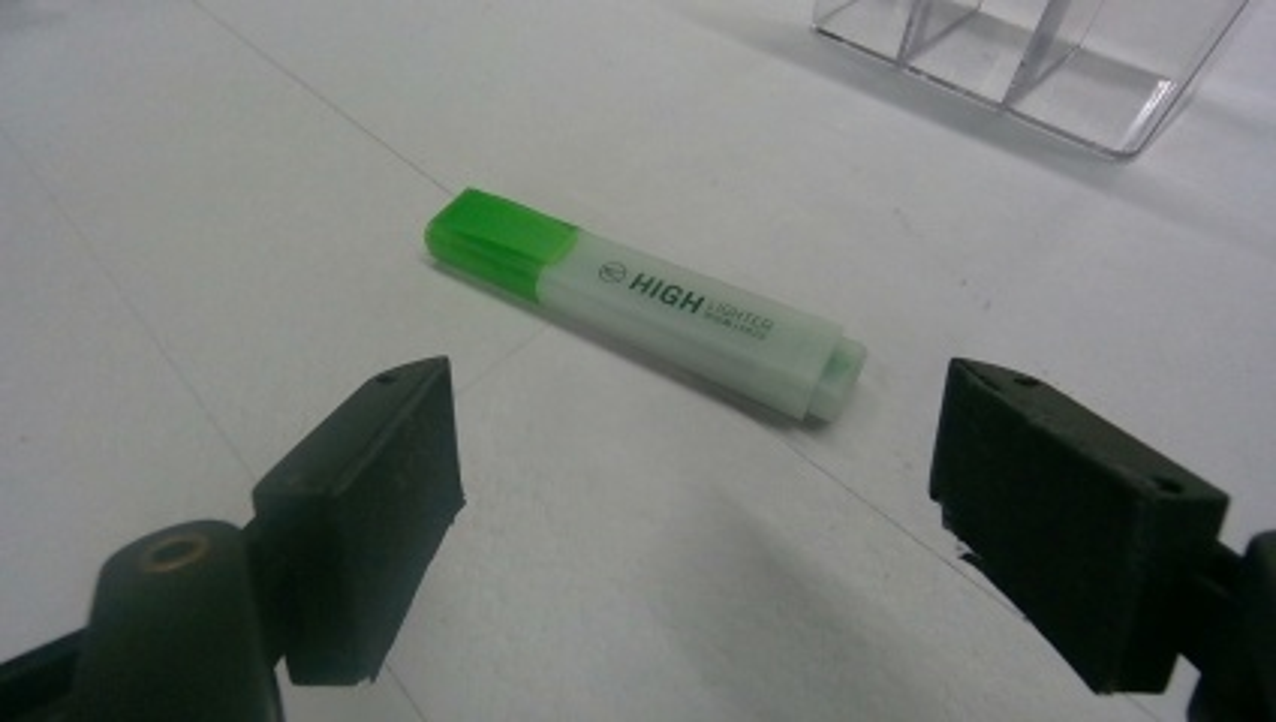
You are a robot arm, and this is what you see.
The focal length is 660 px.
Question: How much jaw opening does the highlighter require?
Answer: Something like 2.3 cm.

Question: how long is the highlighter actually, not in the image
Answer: Probably 11.9 cm.

